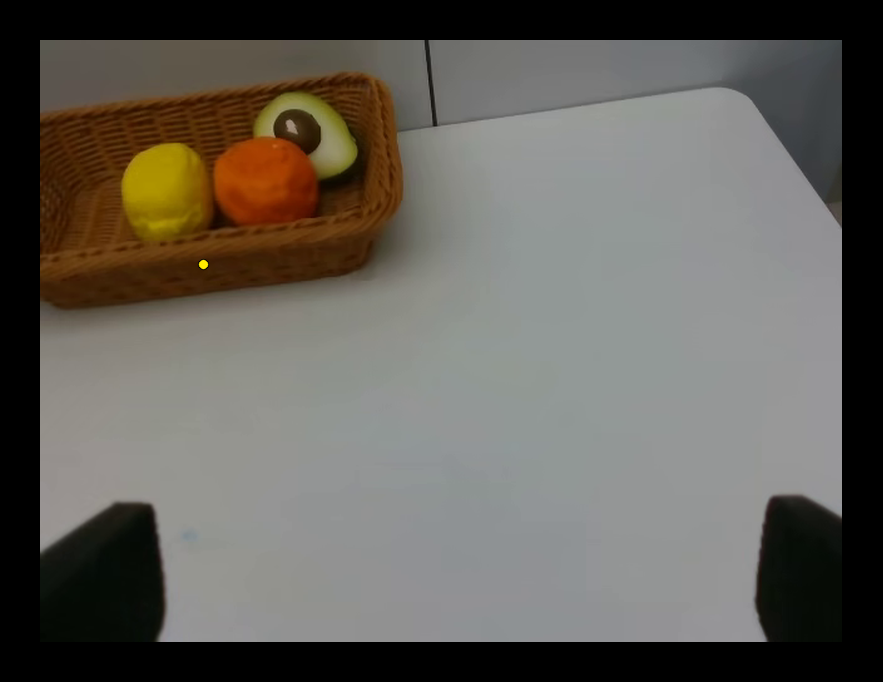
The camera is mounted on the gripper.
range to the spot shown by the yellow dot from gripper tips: 43.2 centimetres
